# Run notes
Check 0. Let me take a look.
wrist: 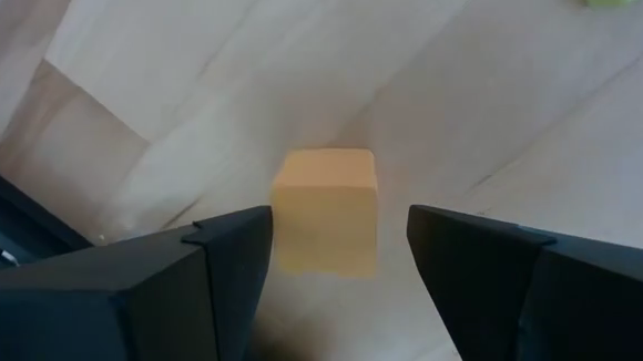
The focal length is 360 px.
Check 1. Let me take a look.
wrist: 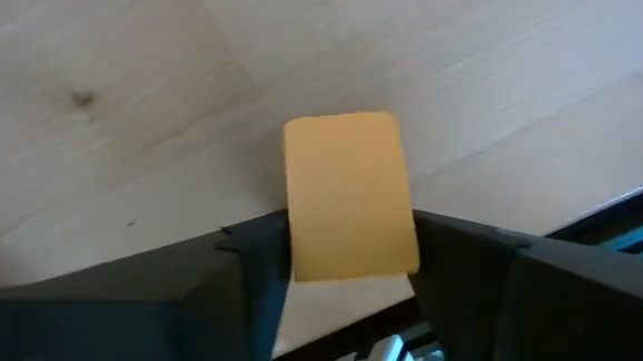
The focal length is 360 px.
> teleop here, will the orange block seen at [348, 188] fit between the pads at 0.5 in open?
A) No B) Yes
A
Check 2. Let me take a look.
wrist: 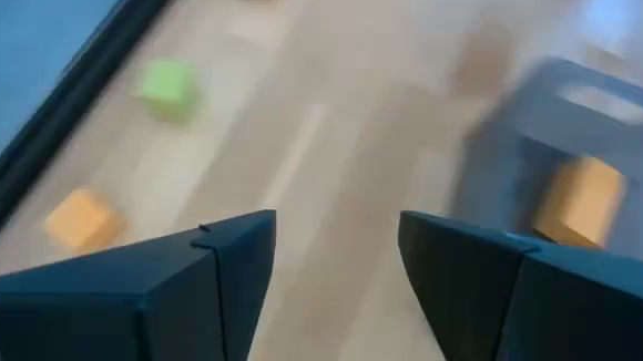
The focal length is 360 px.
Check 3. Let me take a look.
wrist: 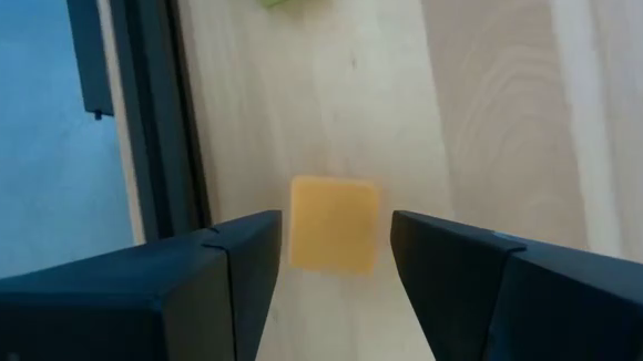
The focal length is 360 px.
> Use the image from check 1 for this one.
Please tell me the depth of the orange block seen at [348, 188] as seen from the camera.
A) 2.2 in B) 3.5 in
B
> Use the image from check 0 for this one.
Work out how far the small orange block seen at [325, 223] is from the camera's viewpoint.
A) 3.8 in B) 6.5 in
A
